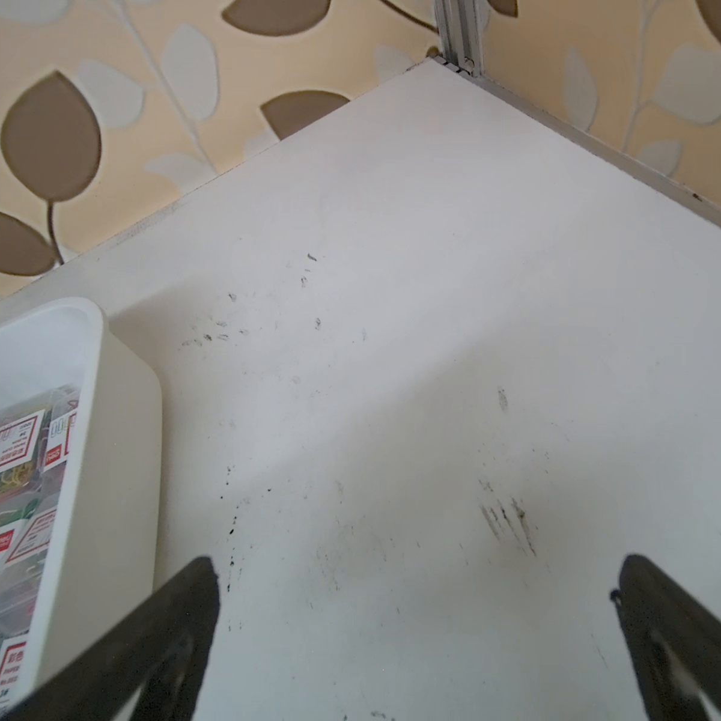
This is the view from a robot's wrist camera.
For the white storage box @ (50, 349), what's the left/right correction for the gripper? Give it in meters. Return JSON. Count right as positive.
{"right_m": -0.252}
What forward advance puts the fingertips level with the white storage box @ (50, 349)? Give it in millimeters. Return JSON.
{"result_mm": 184}
